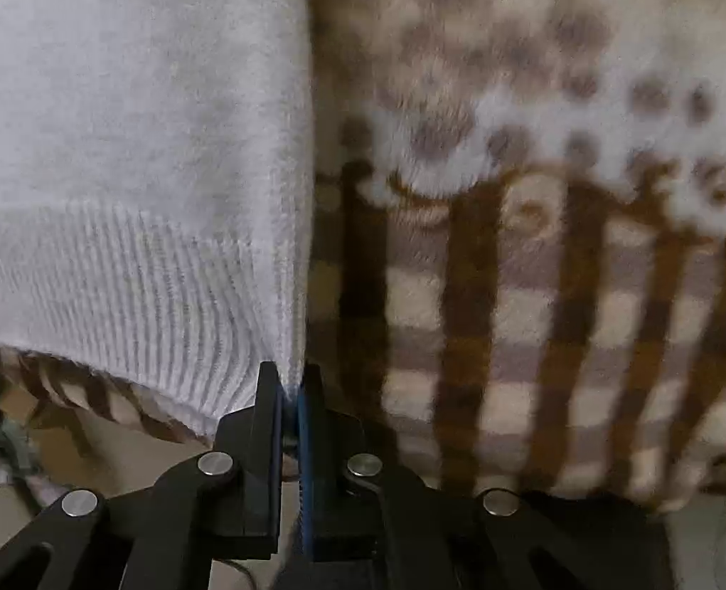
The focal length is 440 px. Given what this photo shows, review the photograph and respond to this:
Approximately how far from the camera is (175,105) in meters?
0.103

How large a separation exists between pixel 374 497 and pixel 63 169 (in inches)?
5.40

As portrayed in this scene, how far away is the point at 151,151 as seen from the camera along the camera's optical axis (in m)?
0.110

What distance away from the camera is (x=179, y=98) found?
10.3cm

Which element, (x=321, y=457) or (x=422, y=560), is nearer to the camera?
(x=422, y=560)

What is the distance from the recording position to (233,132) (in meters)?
0.105

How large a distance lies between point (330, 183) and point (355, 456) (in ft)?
0.219

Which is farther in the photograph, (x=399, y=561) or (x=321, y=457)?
(x=321, y=457)

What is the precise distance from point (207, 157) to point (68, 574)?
0.339ft

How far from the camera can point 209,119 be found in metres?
0.105

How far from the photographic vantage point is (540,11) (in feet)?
0.261

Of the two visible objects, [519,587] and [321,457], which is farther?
[321,457]

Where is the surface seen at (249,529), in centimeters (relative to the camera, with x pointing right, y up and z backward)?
(-1.7, -4.0, -6.4)

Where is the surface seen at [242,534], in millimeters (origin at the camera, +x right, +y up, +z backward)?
(-18, -41, -63)

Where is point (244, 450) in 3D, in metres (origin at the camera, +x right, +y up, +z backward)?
(-0.023, -0.031, -0.080)

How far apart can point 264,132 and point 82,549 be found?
3.92 inches

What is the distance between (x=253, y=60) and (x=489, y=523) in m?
0.115

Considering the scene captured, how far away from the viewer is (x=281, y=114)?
0.328 ft

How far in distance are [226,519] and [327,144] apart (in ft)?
0.292

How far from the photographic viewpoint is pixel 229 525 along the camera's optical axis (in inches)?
2.52

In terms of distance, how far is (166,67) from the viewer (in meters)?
0.100
